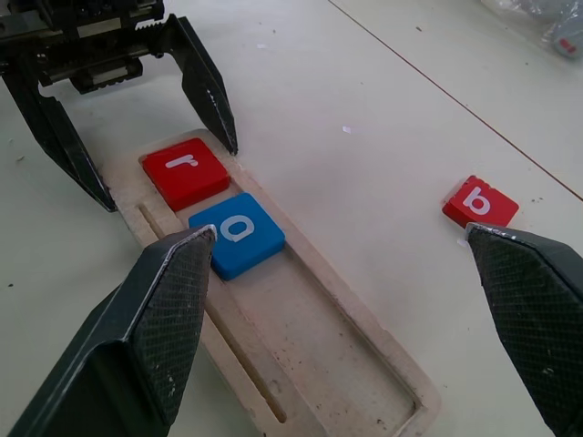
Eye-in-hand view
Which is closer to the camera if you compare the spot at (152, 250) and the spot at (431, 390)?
The spot at (152, 250)
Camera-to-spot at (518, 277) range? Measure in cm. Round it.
Approximately 8 cm
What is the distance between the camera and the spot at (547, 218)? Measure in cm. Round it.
Approximately 19 cm
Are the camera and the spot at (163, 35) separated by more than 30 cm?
No
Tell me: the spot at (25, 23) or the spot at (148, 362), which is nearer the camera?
The spot at (148, 362)
